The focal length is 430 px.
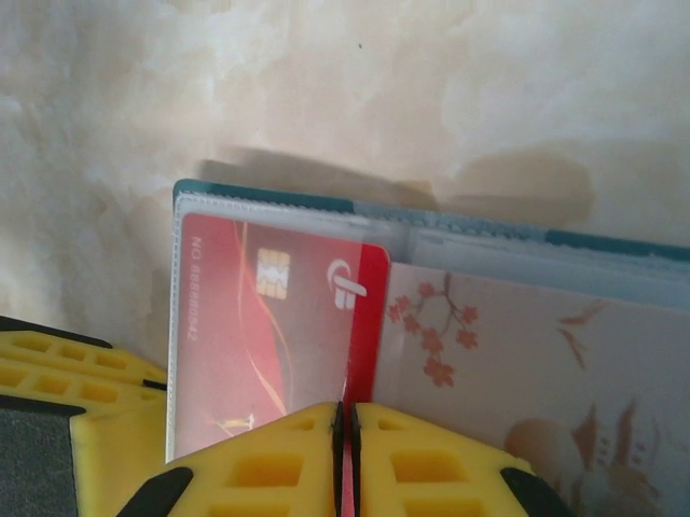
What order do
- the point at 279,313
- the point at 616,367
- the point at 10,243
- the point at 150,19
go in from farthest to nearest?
the point at 10,243, the point at 150,19, the point at 279,313, the point at 616,367

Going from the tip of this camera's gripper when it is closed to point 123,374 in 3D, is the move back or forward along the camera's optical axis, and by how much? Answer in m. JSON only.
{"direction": "forward", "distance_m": 0.041}

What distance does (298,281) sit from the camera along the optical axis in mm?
93

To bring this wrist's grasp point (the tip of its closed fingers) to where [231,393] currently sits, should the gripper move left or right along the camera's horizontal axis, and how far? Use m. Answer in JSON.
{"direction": "left", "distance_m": 0.029}

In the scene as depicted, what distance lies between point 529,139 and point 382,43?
0.040 metres

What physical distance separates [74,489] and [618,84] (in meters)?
0.149

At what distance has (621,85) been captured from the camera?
73mm

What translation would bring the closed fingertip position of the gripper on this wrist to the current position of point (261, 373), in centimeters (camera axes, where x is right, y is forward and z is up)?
(-2.1, 0.9, 0.9)

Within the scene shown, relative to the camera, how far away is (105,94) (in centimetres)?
15.6

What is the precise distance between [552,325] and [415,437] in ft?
0.098

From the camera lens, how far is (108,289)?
16.8 centimetres

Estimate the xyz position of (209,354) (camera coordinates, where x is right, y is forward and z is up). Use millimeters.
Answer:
(-35, 108, -24)

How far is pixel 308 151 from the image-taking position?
0.359ft

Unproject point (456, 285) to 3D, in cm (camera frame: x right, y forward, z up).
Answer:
(2.0, 7.8, -0.4)

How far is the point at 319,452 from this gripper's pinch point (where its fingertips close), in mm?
26

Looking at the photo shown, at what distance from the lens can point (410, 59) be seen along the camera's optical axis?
92 mm

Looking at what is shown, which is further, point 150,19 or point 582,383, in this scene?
point 150,19

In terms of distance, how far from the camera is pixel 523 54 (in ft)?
0.264

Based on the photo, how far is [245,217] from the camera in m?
0.098

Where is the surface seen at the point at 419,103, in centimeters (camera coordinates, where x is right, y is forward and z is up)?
(1.6, 9.2, 3.5)

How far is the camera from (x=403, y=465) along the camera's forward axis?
0.230 ft

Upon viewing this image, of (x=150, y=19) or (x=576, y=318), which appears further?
(x=150, y=19)

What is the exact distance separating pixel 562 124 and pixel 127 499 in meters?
0.142

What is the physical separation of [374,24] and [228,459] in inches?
3.70

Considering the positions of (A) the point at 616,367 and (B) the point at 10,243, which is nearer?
(A) the point at 616,367

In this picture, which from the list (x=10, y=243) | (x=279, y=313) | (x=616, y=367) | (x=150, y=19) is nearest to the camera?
(x=616, y=367)
